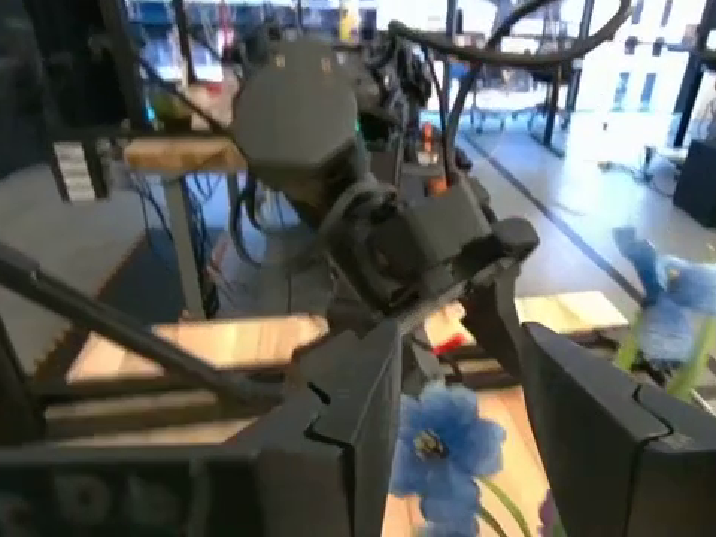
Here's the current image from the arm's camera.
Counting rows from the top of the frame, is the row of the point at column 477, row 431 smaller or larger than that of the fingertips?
larger
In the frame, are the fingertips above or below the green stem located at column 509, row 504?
above
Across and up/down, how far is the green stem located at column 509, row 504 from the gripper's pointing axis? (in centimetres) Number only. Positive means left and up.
-6.6, -30.7
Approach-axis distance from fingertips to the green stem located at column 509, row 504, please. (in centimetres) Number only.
24.1
